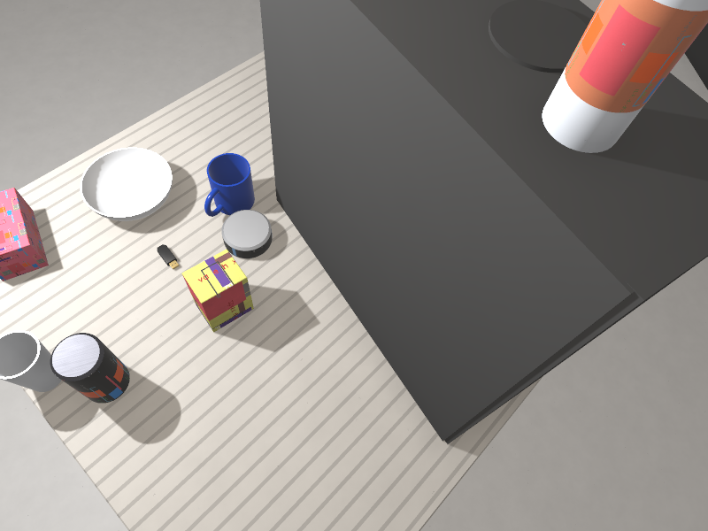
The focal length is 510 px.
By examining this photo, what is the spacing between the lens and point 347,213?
0.680m

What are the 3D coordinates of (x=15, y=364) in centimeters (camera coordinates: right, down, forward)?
(-48.3, 14.1, 72.8)

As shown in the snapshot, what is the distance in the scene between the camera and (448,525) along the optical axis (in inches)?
56.64

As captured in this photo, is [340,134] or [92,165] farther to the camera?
[92,165]

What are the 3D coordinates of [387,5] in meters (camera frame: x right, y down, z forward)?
(0.029, -0.227, 0.445)

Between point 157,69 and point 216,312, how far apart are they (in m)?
1.825

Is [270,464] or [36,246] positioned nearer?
[270,464]

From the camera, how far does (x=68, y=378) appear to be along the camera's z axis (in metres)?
0.650

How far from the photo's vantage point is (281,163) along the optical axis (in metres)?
0.827

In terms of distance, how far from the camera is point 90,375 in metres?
0.659

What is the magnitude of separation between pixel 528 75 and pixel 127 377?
675 mm

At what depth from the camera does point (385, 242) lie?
0.616 metres

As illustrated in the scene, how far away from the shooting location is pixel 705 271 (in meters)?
1.934

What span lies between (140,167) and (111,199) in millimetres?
79

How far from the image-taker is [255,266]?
88.5 centimetres

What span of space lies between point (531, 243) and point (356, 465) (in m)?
0.489

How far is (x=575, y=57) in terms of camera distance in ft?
1.130

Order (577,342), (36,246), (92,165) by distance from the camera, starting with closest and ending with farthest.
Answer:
1. (577,342)
2. (36,246)
3. (92,165)

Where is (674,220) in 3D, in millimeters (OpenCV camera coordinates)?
(223, -31, 355)

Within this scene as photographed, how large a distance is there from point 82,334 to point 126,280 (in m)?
0.188

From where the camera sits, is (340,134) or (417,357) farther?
(417,357)

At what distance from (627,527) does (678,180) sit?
1.481 meters

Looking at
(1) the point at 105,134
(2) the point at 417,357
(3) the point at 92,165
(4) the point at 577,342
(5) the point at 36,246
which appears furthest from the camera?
(1) the point at 105,134
